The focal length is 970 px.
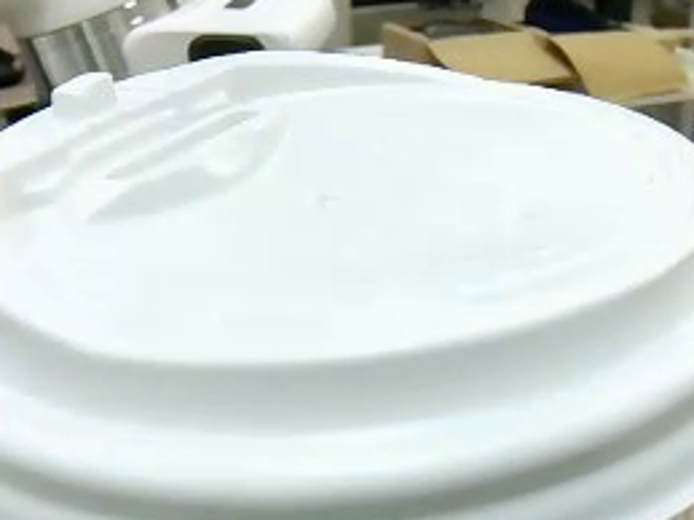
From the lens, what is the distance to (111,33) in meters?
0.369

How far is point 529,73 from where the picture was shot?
1.722 m

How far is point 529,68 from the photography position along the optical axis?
1730mm

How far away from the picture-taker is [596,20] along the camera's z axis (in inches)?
77.19
